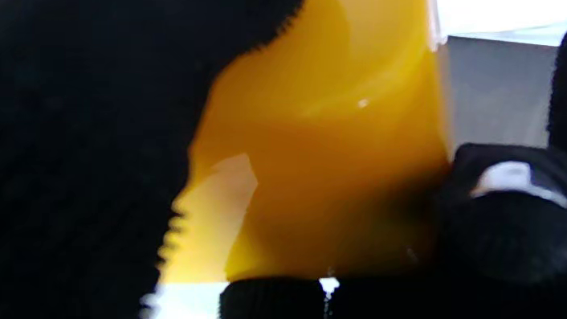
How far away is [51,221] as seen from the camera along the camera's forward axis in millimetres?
53

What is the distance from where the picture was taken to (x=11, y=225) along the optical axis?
52 mm

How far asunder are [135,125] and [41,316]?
2.3cm

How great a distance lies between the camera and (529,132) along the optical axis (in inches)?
14.30

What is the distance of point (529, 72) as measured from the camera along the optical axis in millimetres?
372

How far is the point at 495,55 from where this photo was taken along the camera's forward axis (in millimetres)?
393

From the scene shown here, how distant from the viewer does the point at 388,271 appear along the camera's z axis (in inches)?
4.18

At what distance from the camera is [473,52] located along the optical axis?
1.334 ft

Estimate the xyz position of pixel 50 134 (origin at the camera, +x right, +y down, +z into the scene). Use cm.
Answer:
(-2.5, -0.3, 5.5)

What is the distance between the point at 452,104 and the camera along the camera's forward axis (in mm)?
409

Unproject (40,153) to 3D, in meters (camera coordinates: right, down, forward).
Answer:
(-0.026, -0.001, 0.054)

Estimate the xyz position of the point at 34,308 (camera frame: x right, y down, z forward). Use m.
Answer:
(-0.025, 0.015, 0.051)

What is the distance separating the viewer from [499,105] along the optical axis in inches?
15.07
